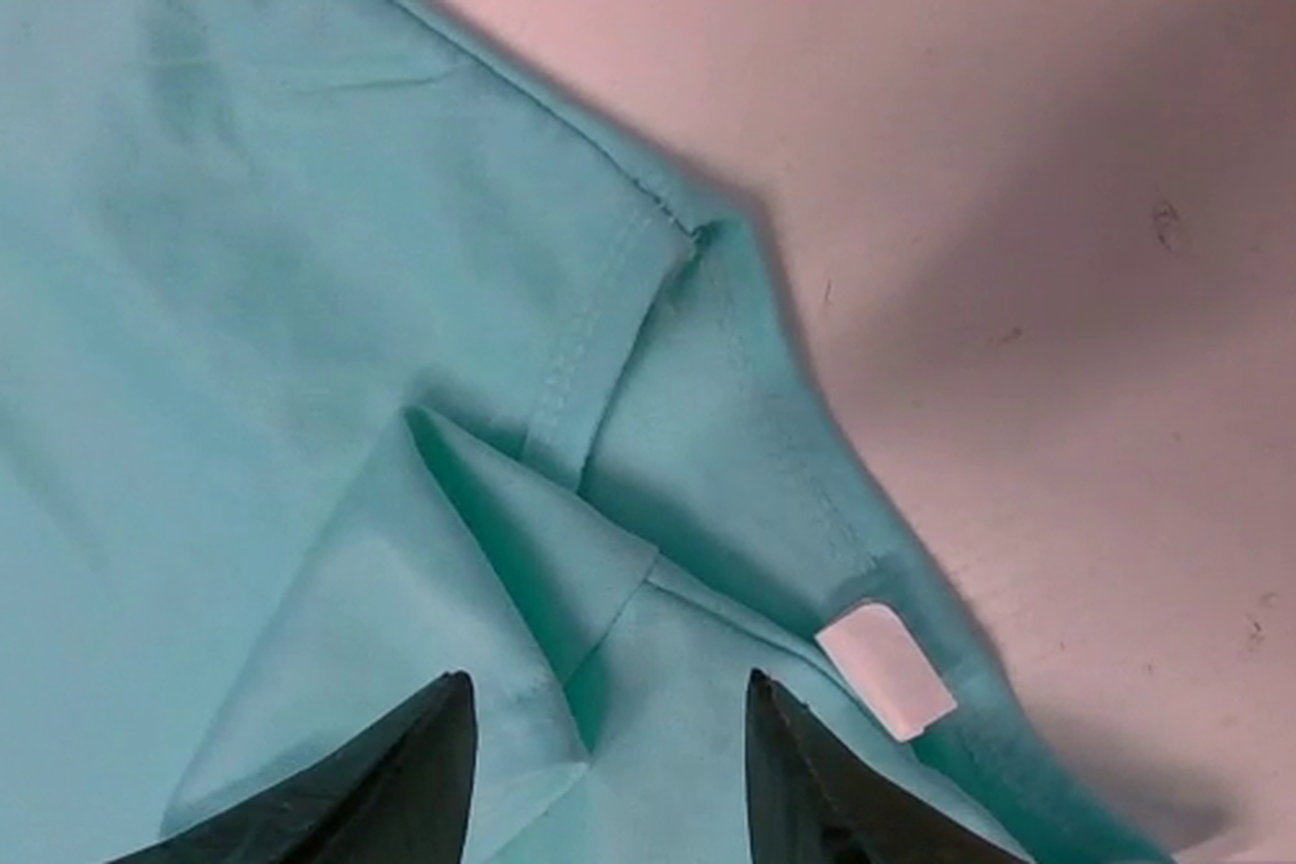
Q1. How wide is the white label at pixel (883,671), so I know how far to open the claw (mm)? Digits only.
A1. 14

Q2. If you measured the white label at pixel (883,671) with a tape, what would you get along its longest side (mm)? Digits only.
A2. 26

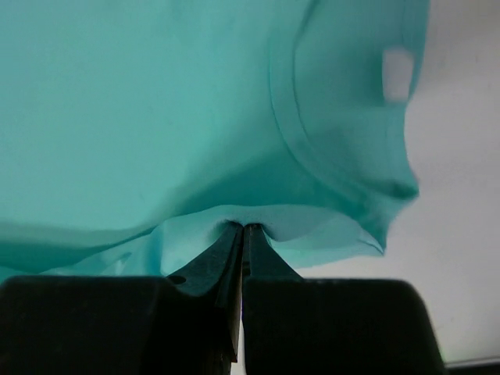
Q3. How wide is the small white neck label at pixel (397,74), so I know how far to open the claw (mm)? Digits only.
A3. 18

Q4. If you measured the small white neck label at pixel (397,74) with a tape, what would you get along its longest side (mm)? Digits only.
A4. 33

